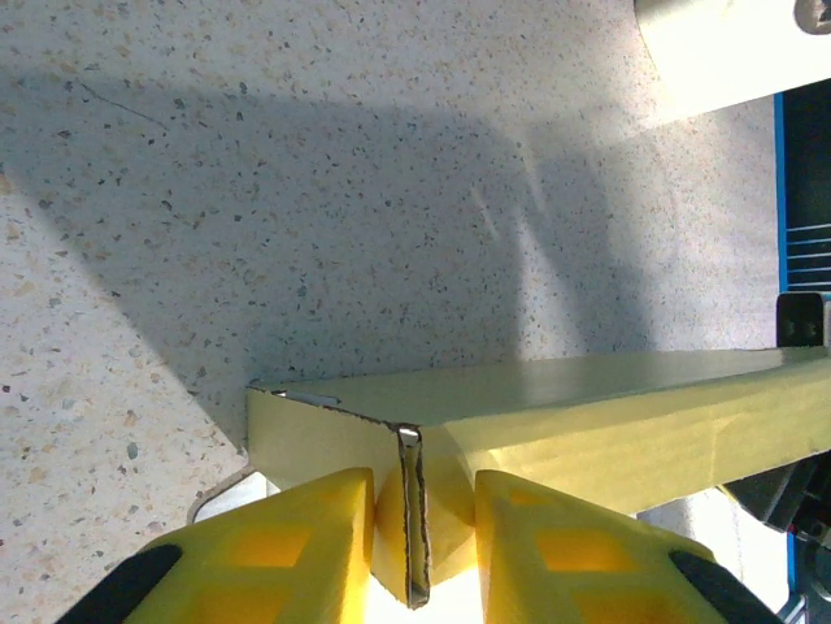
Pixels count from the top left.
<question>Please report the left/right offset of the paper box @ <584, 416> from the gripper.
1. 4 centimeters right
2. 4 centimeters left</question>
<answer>1</answer>
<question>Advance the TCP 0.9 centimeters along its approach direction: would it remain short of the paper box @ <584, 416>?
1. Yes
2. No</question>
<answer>1</answer>
